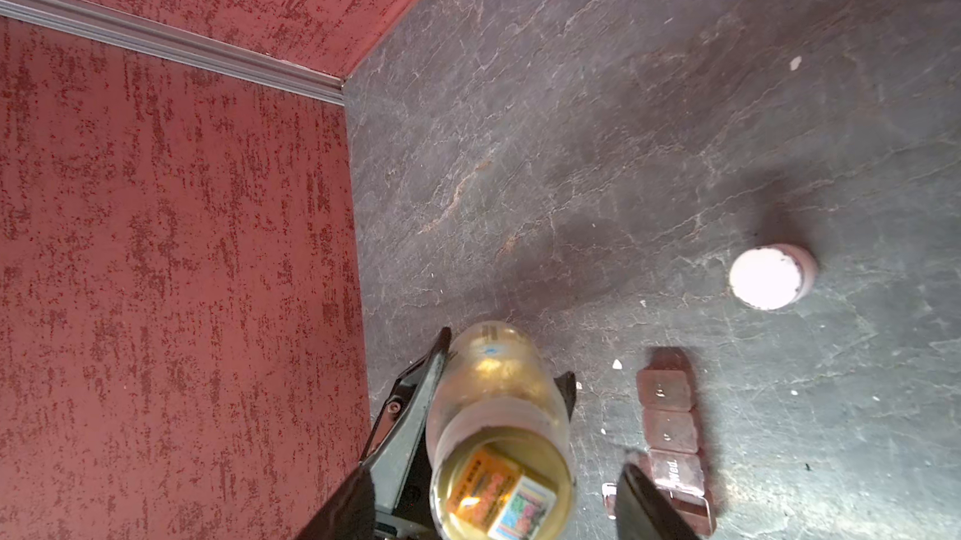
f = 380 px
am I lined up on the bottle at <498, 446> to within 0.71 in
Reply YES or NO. YES
